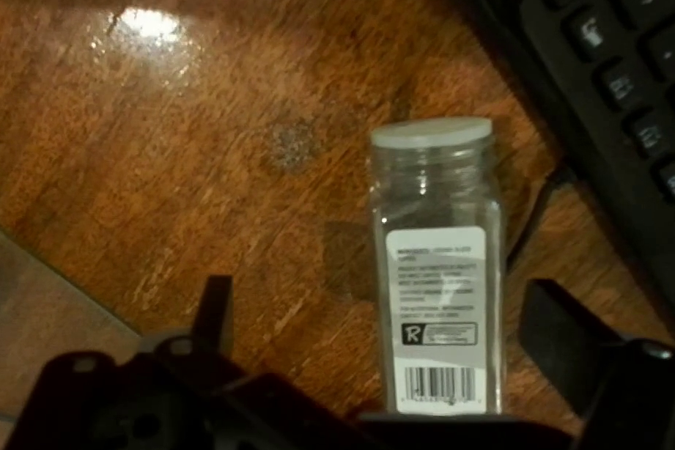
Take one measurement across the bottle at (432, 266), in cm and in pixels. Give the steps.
True size: about 4.0 cm
Opposite edges: (378, 269), (504, 264)
Apparent size = sqrt((504 - 378)^2 + (269 - 264)^2) = 126 px
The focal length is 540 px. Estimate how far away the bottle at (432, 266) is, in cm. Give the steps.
Distance from the camera = focal length * true size / apparent size = 540 * 4.0 / 126 = 17.1 cm
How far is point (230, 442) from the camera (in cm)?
9.3
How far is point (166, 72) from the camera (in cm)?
20.9
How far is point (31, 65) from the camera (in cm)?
21.4
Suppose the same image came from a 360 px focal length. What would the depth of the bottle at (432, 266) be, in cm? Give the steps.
Distance from the camera = focal length * true size / apparent size = 360 * 4.0 / 126 = 11.4 cm
